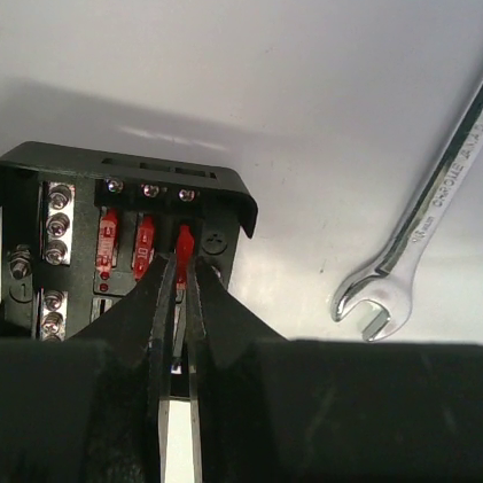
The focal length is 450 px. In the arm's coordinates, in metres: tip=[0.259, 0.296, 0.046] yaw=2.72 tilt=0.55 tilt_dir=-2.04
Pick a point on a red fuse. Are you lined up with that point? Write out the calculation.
Red fuse: pixel (108, 225)
Going straight down, the gripper lands at: (173, 229)
Gap right in the image ≈ -0.021 m
Gap up in the image ≈ 0.013 m
Image right, in the arm's axes = (cos(yaw), sin(yaw)) = (cos(2.72), sin(2.72)) = (-0.912, 0.409)
Image up, in the arm's axes = (-sin(yaw), cos(yaw)) = (-0.409, -0.912)
Move = gap right * image right + gap up * image up = -0.021 * (-0.912, 0.409) + 0.013 * (-0.409, -0.912) = (0.014, -0.020) m
Goal = tip + move = (0.259, 0.296) + (0.014, -0.020) = (0.273, 0.276) m
Distance to move = sqrt(0.014^2 + (-0.020)^2) = 0.024 m
Lined up (within 0.02 m)? 0.024 >= 0.02, so no
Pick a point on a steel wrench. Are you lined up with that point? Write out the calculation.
Steel wrench: pixel (383, 282)
Going straight down, the gripper lands at: (173, 229)
Gap right in the image ≈ 0.087 m
Gap up in the image ≈ -0.025 m
Image right, in the arm's axes = (cos(yaw), sin(yaw)) = (cos(2.72), sin(2.72)) = (-0.912, 0.409)
Image up, in the arm's axes = (-sin(yaw), cos(yaw)) = (-0.409, -0.912)
Move = gap right * image right + gap up * image up = 0.087 * (-0.912, 0.409) + (-0.025) * (-0.409, -0.912) = (-0.069, 0.058) m
Goal = tip + move = (0.259, 0.296) + (-0.069, 0.058) = (0.190, 0.354) m
Distance to move = sqrt((-0.069)^2 + 0.058^2) = 0.090 m
Lined up (within 0.02 m)? 0.090 >= 0.02, so no
